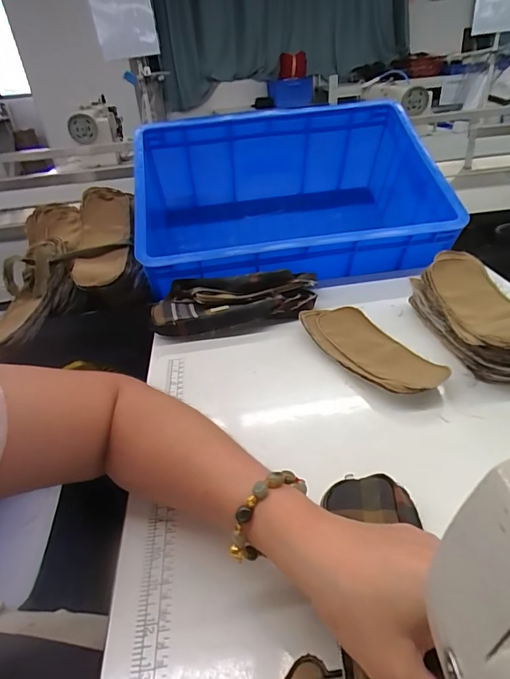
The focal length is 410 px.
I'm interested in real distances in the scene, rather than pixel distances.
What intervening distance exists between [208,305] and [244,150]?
0.42 metres

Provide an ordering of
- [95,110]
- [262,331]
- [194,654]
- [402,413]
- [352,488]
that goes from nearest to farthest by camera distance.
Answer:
1. [194,654]
2. [352,488]
3. [402,413]
4. [262,331]
5. [95,110]

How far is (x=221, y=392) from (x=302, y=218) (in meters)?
0.55

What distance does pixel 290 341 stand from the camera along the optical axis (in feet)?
1.80

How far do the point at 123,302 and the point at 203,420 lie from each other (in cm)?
39.8

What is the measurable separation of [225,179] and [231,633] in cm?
82.1

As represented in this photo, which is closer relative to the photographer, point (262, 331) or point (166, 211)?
point (262, 331)

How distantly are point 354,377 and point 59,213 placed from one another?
56.9 centimetres

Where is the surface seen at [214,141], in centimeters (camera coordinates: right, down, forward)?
(-7.8, -38.6, 80.1)

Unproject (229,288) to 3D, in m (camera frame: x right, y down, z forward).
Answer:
(-0.036, -0.074, 0.595)

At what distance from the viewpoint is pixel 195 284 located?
24.19 inches

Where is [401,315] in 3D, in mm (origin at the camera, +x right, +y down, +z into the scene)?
(203, -34, 570)

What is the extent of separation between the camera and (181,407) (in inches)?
13.68

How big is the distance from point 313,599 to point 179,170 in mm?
816

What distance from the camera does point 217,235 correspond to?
0.92 meters

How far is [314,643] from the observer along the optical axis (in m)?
0.26

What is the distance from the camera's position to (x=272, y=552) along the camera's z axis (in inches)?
9.76

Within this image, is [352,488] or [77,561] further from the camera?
[77,561]

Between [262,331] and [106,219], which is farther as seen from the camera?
[106,219]

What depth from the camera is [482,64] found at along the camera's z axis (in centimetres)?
169.3

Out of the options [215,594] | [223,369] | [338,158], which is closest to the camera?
[215,594]

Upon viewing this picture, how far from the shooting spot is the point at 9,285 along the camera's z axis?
0.63 m

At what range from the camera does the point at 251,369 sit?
504 millimetres
